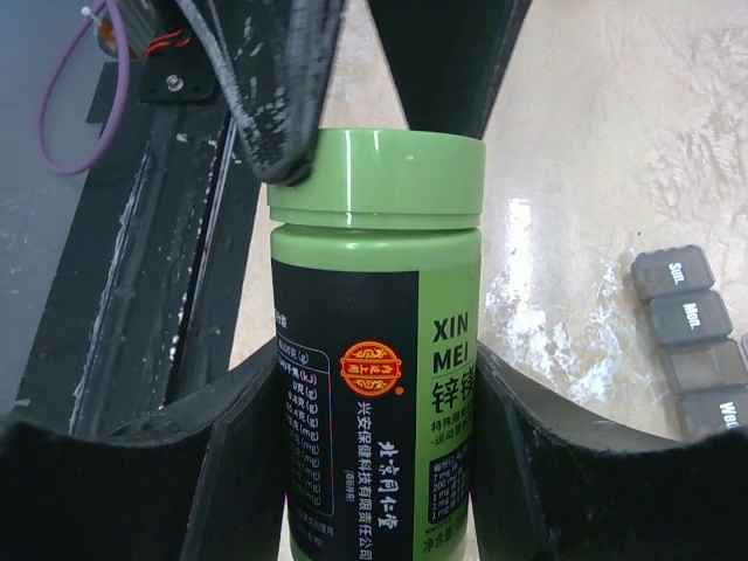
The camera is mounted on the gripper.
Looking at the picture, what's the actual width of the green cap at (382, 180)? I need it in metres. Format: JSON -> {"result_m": 0.017}
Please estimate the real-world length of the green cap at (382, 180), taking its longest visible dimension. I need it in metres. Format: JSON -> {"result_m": 0.035}
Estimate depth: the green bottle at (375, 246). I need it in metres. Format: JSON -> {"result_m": 0.085}
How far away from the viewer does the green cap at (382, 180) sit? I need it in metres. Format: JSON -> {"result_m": 0.082}
